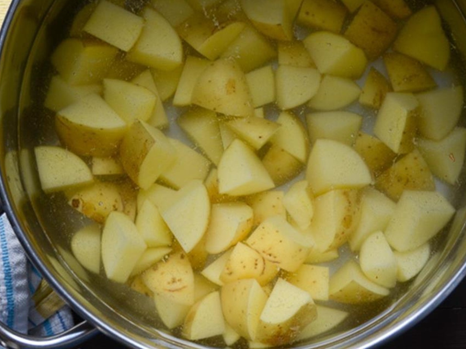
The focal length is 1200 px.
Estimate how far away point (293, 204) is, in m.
0.678
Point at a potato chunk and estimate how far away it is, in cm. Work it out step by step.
Location: (90, 127)
Edges: (55, 117), (122, 136)
Apparent size = √((122 - 55)² + (136 - 117)²) = 70 px
Real size ≈ 3.9 cm
Depth = focal length × real size / apparent size = 1200 × 3.9 / 70 = 66.9 cm
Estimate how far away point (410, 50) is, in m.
0.692
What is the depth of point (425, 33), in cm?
69.8
